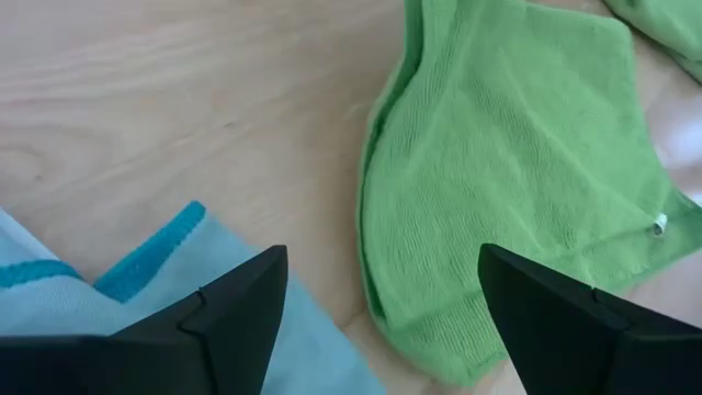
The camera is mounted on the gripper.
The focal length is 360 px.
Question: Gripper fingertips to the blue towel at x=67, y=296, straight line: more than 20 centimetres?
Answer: no

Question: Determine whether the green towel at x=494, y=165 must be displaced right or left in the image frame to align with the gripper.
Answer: left

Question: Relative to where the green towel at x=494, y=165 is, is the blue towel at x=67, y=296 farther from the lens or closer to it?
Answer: closer

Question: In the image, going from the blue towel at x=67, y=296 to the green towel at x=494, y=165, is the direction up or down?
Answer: up

